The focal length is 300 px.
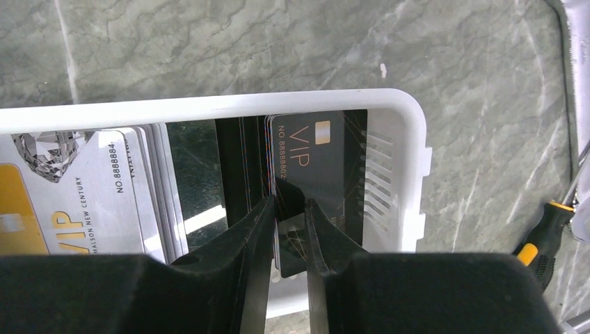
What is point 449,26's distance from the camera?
171 mm

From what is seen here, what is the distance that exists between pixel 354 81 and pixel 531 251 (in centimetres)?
18.5

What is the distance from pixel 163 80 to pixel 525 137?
0.758 ft

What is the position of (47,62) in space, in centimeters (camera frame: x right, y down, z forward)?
(-11.3, -4.6, 13.3)

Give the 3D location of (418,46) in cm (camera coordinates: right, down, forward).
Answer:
(6.7, -6.7, 17.0)

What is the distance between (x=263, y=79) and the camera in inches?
6.16

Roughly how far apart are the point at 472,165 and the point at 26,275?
0.225m

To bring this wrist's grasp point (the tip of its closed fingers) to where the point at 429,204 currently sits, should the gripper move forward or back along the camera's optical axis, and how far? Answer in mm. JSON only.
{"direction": "forward", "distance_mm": 55}

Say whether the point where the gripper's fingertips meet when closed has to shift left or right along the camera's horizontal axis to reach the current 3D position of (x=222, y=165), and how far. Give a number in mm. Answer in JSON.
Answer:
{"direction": "left", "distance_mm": 36}

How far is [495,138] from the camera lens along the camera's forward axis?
0.658 feet

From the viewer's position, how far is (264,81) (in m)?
0.157

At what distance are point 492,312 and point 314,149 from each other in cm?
12.5

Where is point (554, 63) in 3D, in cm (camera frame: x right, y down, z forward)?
(16.5, -6.6, 19.4)

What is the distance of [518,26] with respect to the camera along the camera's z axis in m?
0.181

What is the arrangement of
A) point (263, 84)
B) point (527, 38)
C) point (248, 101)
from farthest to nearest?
point (527, 38) → point (263, 84) → point (248, 101)

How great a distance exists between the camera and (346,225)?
0.560 ft

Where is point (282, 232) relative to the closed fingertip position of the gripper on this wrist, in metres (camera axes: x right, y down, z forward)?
(-0.003, 0.014, 0.000)

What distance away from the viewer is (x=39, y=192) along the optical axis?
0.481 ft

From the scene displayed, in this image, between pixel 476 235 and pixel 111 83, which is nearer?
pixel 111 83

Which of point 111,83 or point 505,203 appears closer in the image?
point 111,83

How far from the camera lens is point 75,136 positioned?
139 millimetres

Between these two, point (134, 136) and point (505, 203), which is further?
point (505, 203)

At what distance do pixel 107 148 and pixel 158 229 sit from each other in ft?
0.159

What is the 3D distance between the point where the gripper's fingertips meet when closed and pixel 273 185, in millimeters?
12

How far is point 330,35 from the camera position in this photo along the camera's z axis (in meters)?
0.157

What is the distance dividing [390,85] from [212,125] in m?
0.102

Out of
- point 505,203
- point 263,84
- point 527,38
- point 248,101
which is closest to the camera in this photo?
point 248,101
